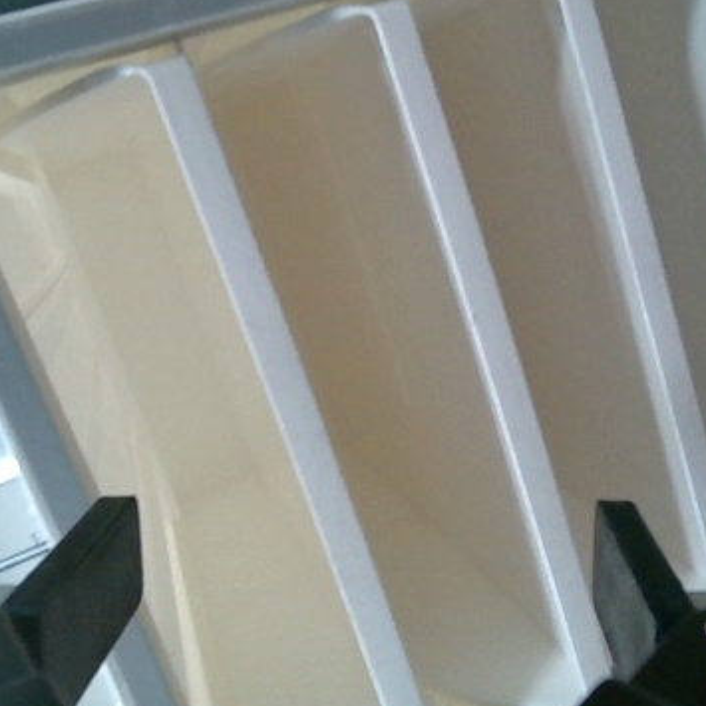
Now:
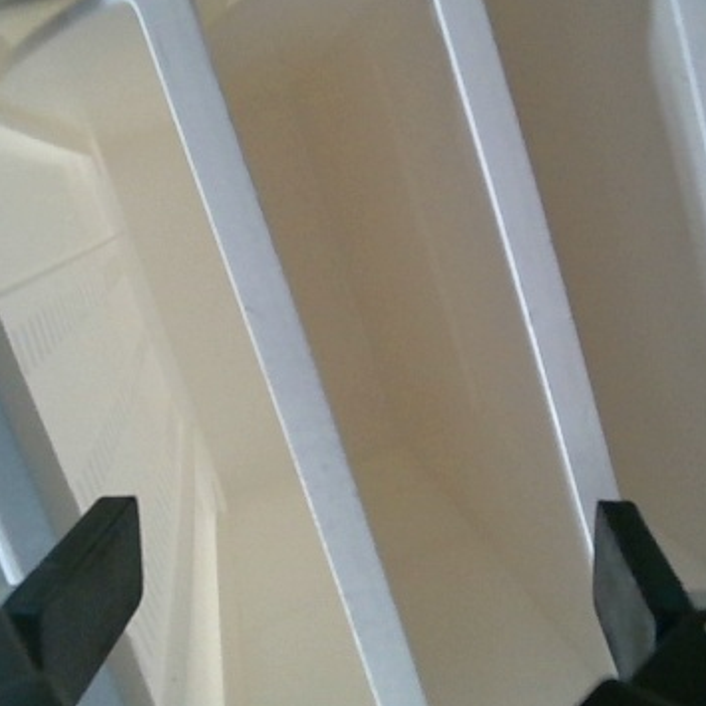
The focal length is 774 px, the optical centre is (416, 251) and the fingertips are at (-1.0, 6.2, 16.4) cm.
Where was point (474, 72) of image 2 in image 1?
[422, 120]
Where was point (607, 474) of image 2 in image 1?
[541, 452]
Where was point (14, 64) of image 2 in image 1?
[25, 121]
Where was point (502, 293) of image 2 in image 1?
[444, 299]
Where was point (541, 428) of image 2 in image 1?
[485, 417]
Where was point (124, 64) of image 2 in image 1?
[121, 118]
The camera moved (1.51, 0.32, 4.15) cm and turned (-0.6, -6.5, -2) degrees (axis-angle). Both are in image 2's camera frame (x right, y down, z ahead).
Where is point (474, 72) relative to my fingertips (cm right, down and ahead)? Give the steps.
Same point in image 1: (422, 120)
Lens distortion: small
Without the rotation = (422, 120) rotated by (0.6, 6.5, 2) degrees = (515, 112)
Disparity in x = 515 - 474 = 41 px
Pixels from centre = 515 - 416 = 99 px
Depth = (focal length · move right - pixels from centre · move ahead) / disparity = (774 · 1.51 - 99 · 4.15) / 41 = (1168.74 - 410.85) / 41 = 757.89 / 41 = 18.5 cm
Right of the camera = (x - centre x) · depth / focal length = (474 - 416) · 18.5 / 774 = 1.4 cm
Down from the camera = (y - centre y) · depth / focal length = (72 - 251) · 18.5 / 774 = -4.3 cm
From the fingertips = (right, down, depth) - fingertips = (1.4, -4.3, 18.5) - (-1.0, 6.2, 16.4) = (2.4, -10.5, 2.1) cm
Between the fingers? no
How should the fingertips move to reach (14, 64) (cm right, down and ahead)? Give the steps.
Same point in image 1: (25, 121)
Lens distortion: small
Without the rotation = (25, 121) rotated by (0.6, 6.5, 2) degrees = (134, 108)
Disparity in x = 134 - 14 = 120 px
Pixels from centre = 134 - 416 = -282 px
Depth = (focal length · move right - pixels from centre · move ahead) / disparity = (774 · 1.51 - (-282) · 4.15) / 120 = (1168.74 - (-1170.3)) / 120 = 2339.04 / 120 = 19.5 cm
Right of the camera = (x - centre x) · depth / focal length = (14 - 416) · 19.5 / 774 = -10.1 cm
Down from the camera = (y - centre y) · depth / focal length = (64 - 251) · 19.5 / 774 = -4.7 cm
From the fingertips = (right, down, depth) - fingertips = (-10.1, -4.7, 19.5) - (-1.0, 6.2, 16.4) = (-9.1, -10.9, 3.1) cm
Between the fingers? no
